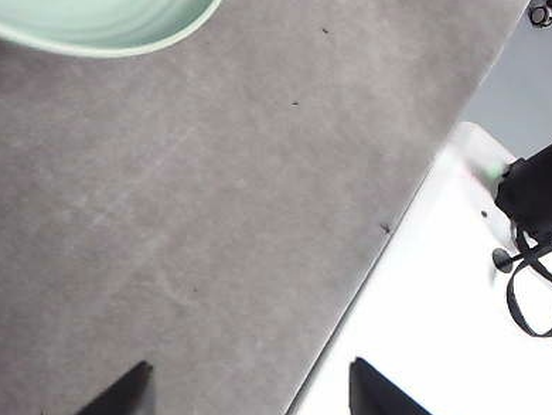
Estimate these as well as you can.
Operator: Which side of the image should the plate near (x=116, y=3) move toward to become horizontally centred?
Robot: Right
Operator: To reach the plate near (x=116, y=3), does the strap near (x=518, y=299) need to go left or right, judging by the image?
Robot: Left
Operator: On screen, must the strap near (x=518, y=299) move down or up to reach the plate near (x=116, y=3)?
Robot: Up
